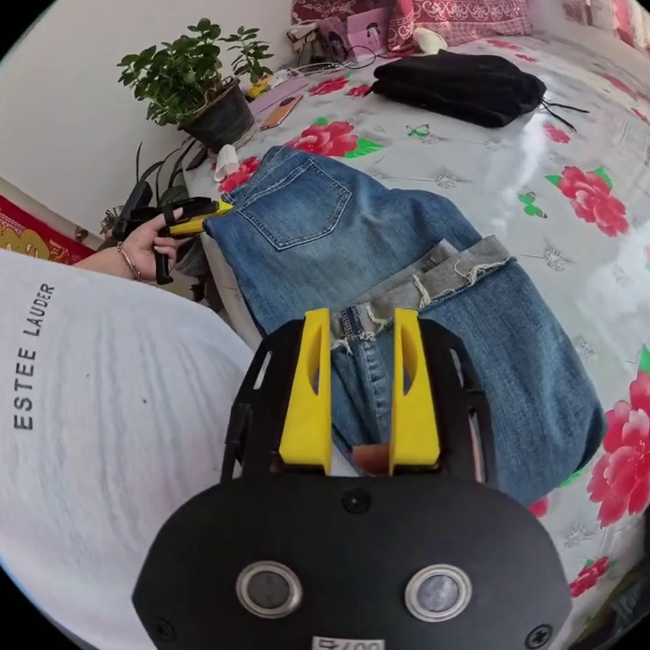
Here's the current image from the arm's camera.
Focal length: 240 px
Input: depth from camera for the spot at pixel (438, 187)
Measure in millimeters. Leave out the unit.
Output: 336
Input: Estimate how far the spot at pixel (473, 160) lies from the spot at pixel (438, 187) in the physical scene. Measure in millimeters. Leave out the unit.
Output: 107
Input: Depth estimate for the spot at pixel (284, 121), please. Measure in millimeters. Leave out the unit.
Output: 603
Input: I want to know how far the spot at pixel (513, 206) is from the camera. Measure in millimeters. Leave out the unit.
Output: 276
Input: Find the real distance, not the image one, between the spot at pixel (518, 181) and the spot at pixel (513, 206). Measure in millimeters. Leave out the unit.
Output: 68
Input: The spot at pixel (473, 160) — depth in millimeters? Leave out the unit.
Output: 322
